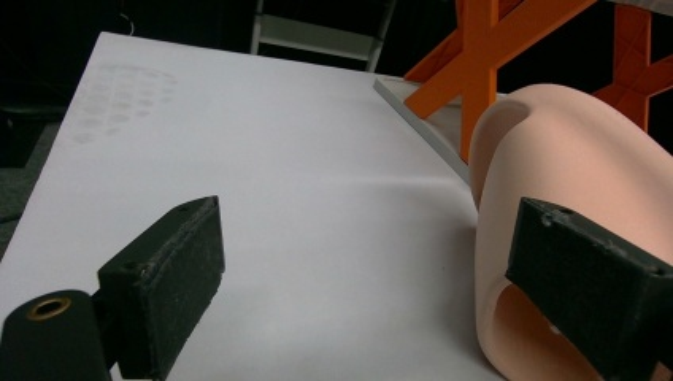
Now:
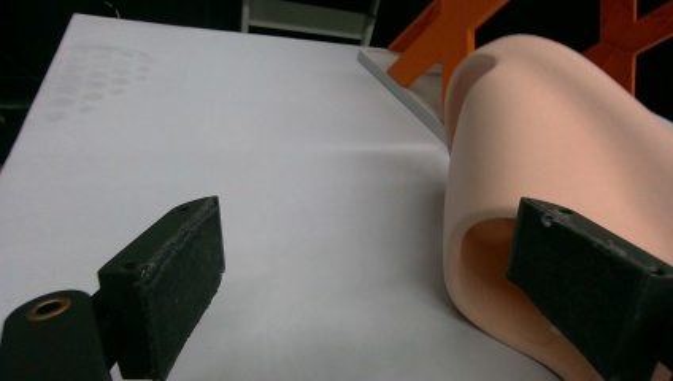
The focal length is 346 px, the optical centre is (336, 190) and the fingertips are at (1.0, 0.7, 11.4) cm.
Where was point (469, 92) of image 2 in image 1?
[502, 140]
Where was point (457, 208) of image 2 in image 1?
[493, 256]
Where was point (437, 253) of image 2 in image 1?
[463, 297]
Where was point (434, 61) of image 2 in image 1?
[454, 95]
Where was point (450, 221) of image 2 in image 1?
[484, 267]
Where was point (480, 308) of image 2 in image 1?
[512, 362]
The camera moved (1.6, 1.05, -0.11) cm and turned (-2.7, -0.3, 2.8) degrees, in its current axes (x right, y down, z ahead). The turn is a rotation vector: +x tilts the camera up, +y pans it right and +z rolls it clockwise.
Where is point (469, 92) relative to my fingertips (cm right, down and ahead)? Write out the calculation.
Match in image 1: (502, 140)
Lens distortion: small
Without the rotation = (502, 140) rotated by (2.7, 0.3, -2.8) degrees = (503, 115)
Disparity in x = 503 - 469 = 34 px
Pixels from centre = 503 - 336 = 167 px
Depth = (focal length * move right - pixels from centre * move ahead) / disparity = (346 * 1.6 - 167 * (-0.11)) / 34 = (553.6 - (-18.37)) / 34 = 571.97 / 34 = 16.8 cm
Right of the camera = (x - centre x) * depth / focal length = (469 - 336) * 16.8 / 346 = 6.5 cm
Down from the camera = (y - centre y) * depth / focal length = (92 - 190) * 16.8 / 346 = -4.8 cm
From the fingertips = (right, down, depth) - fingertips = (6.5, -4.8, 16.8) - (1.0, 0.7, 11.4) = (5.5, -5.5, 5.4) cm
Is that point where the fingertips would close? no
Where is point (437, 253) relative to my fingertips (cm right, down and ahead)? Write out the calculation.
Match in image 1: (463, 297)
Lens distortion: small
Without the rotation = (463, 297) rotated by (2.7, 0.3, -2.8) degrees = (468, 273)
Disparity in x = 468 - 437 = 31 px
Pixels from centre = 468 - 336 = 132 px
Depth = (focal length * move right - pixels from centre * move ahead) / disparity = (346 * 1.6 - 132 * (-0.11)) / 31 = (553.6 - (-14.52)) / 31 = 568.12 / 31 = 18.3 cm
Right of the camera = (x - centre x) * depth / focal length = (437 - 336) * 18.3 / 346 = 5.3 cm
Down from the camera = (y - centre y) * depth / focal length = (253 - 190) * 18.3 / 346 = 3.3 cm
From the fingertips = (right, down, depth) - fingertips = (5.3, 3.3, 18.3) - (1.0, 0.7, 11.4) = (4.3, 2.6, 6.9) cm
Is that point where the fingertips would close? no
